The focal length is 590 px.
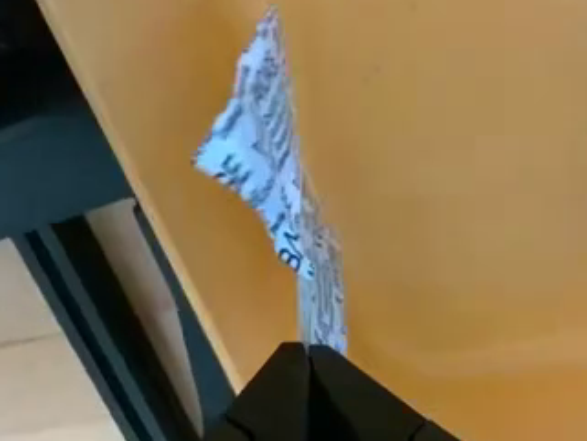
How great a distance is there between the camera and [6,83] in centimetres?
13.1

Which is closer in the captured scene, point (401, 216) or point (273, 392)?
point (273, 392)

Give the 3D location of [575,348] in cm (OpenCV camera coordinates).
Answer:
(9.7, 4.5, 20.9)

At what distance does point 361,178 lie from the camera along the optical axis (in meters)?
0.194

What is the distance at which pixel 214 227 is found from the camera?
0.146m

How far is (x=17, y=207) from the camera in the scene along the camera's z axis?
0.701 feet

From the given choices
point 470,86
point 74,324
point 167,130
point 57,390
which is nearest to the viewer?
point 167,130

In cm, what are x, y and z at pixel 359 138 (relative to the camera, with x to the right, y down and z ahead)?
(2.0, -2.5, 18.9)

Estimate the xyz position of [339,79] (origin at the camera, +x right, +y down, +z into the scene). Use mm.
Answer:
(13, -42, 183)

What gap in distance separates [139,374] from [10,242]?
0.076 meters

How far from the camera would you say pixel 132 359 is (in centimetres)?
23.9

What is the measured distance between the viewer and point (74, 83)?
0.540 feet

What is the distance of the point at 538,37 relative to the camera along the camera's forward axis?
0.172 m

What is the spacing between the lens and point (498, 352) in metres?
0.212

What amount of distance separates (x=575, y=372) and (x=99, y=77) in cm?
18.6

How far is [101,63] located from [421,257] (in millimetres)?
122

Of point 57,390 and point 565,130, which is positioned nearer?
point 565,130

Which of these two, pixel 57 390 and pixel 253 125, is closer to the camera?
pixel 253 125

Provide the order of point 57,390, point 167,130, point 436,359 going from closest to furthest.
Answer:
point 167,130
point 436,359
point 57,390

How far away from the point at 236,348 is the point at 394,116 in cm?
8.8

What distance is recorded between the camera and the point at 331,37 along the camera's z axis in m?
0.179

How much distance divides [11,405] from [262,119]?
0.240 meters

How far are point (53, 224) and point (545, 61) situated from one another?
0.172 m
